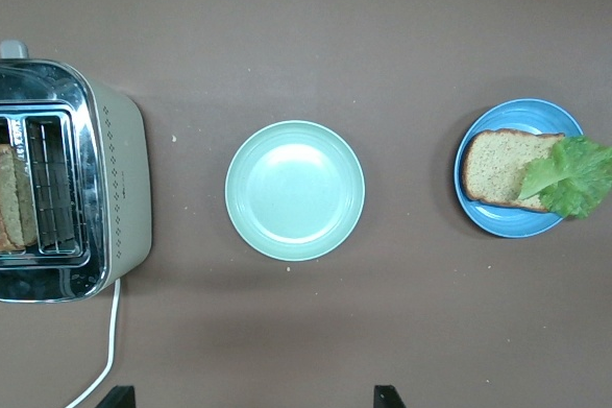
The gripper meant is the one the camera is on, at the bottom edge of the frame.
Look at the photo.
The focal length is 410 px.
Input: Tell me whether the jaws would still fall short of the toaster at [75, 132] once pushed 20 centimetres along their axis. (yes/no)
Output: yes
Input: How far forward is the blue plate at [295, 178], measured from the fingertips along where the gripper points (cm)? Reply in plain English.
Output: The blue plate at [295, 178] is 43.3 centimetres ahead.
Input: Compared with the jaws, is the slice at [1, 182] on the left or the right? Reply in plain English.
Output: From what I can see, left.
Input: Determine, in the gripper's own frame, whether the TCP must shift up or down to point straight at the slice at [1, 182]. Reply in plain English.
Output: Move up.
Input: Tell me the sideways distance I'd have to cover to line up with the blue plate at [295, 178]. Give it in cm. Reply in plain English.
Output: 2.9 centimetres right.
